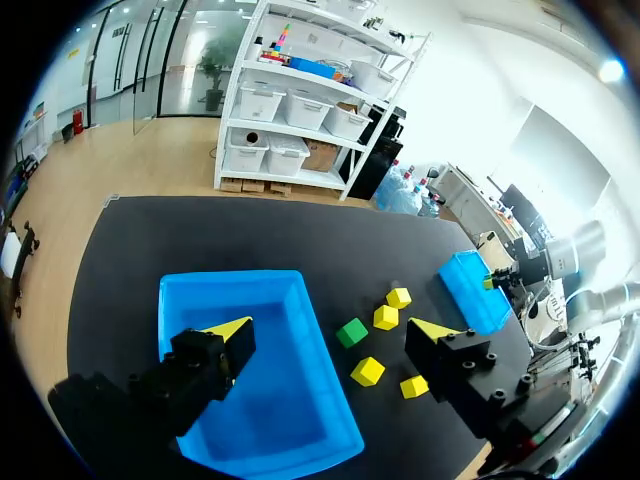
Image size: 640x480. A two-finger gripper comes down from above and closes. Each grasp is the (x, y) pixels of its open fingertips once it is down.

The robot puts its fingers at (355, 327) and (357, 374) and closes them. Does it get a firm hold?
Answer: No

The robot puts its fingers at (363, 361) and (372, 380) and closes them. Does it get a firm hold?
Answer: No

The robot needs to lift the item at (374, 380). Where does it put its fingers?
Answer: [[350, 362], [377, 383]]

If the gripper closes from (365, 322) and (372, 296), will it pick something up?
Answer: No

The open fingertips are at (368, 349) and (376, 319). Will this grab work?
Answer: No

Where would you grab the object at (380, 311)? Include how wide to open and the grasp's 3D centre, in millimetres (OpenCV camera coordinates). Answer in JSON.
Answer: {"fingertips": [[362, 314], [401, 328]], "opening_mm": 79, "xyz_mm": [88, 130, 326]}

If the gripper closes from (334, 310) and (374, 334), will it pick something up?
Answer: No

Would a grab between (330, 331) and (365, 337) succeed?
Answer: Yes

